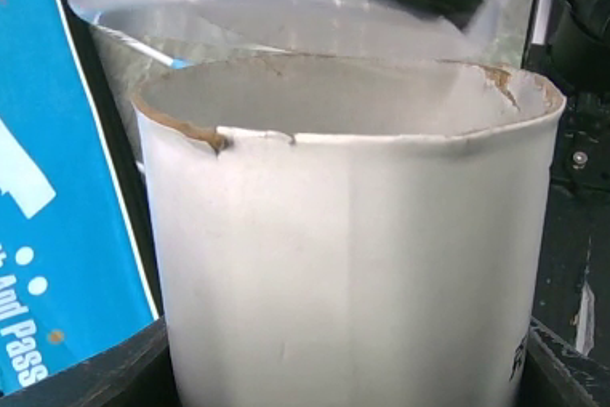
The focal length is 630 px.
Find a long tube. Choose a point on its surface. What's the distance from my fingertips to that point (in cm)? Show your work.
Where the fingertips would meet: at (360, 314), depth ≈ 14.9 cm
Long tube: at (356, 378), depth ≈ 8.8 cm
Ahead = object depth − fingertip depth = 8.8 − 14.9 = -6.1 cm
Right of the fingertips ≈ 0.2 cm
Down from the fingertips ≈ 0.2 cm
Distance = √(ahead² + right² + down²) = √((-6.1)² + 0.2² + 0.2²) = 6.1 cm
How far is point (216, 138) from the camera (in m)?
0.077
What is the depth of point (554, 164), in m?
0.431
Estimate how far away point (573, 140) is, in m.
0.438
